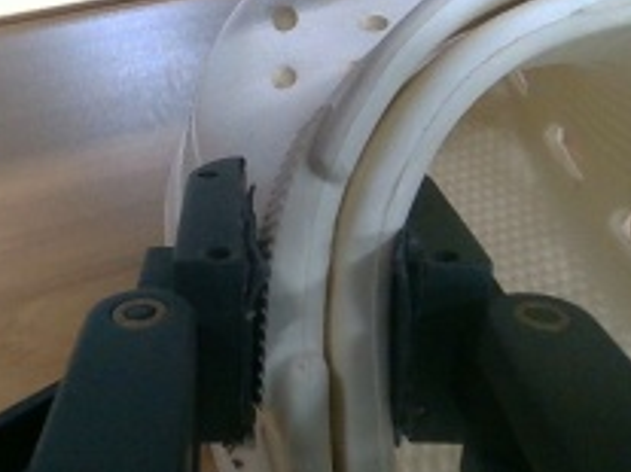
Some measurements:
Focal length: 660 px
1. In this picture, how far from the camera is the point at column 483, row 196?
It's roughly 0.188 m from the lens.
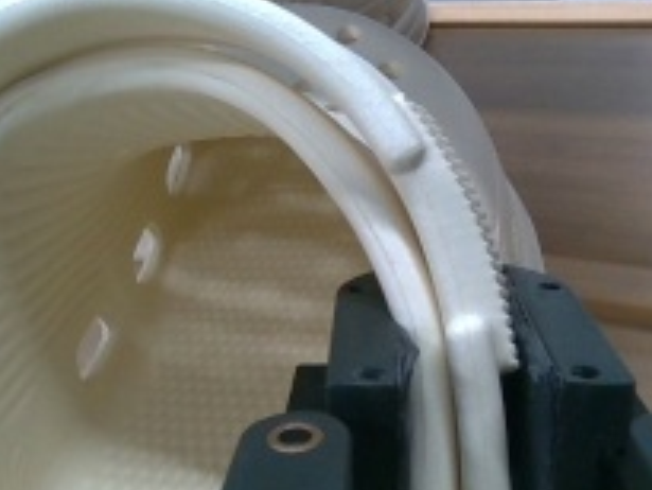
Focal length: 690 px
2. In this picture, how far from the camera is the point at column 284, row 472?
It's roughly 0.064 m from the lens.
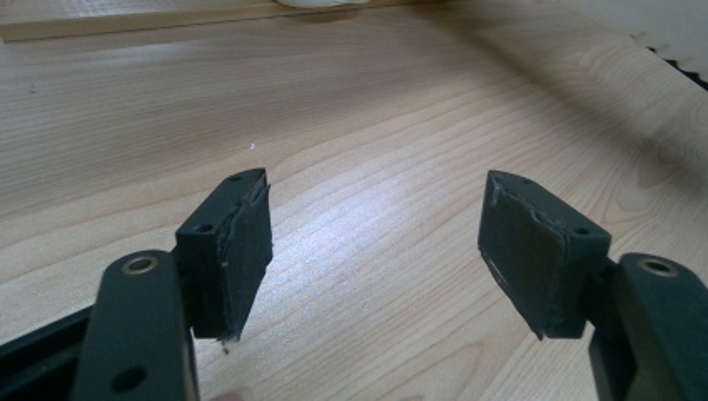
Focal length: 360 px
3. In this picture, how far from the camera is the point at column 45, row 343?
It's roughly 0.062 m from the lens.
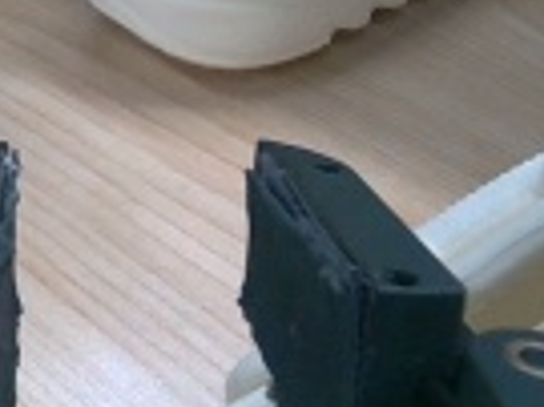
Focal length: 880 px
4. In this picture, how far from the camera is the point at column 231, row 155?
It's roughly 0.258 m from the lens.
